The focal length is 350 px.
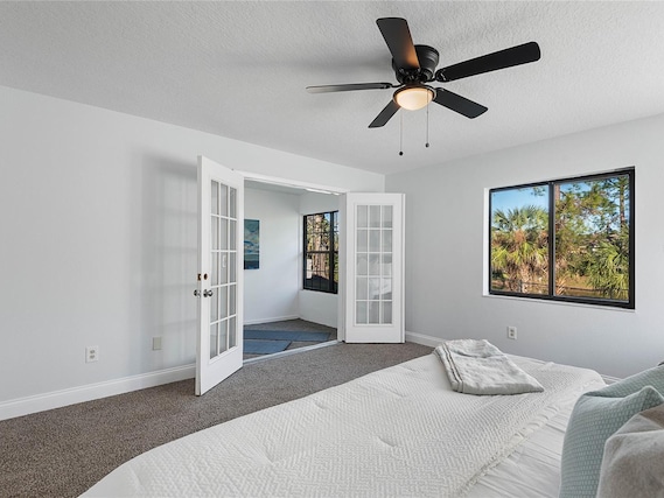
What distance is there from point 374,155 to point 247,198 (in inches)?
107

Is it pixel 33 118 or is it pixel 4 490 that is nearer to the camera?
pixel 4 490

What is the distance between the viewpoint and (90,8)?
1724 mm

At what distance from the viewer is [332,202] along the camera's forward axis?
599 centimetres

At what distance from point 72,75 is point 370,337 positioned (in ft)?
13.3

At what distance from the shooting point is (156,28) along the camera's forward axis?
1.87 metres

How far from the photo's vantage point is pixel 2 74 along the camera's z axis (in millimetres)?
2334

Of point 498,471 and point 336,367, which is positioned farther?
point 336,367

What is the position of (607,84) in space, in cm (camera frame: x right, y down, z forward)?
(192, -115, 241)

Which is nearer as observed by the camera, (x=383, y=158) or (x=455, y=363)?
(x=455, y=363)

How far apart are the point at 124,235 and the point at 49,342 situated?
0.99 m

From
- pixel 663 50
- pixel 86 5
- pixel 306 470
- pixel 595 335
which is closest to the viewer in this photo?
pixel 306 470

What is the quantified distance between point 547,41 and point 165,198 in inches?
124

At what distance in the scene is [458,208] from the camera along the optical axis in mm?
4304

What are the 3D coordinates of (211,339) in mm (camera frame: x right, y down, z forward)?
(-1118, 847, 3207)

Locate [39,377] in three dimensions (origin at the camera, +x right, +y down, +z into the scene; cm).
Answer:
(-223, 98, 262)

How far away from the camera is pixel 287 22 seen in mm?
1811

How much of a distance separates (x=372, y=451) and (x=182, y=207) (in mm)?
2946

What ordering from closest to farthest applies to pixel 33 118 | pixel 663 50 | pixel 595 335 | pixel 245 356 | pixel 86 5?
pixel 86 5, pixel 663 50, pixel 33 118, pixel 595 335, pixel 245 356

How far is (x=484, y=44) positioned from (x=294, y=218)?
16.3ft

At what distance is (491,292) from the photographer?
4.11 m

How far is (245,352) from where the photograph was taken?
14.1ft

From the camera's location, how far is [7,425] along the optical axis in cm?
240
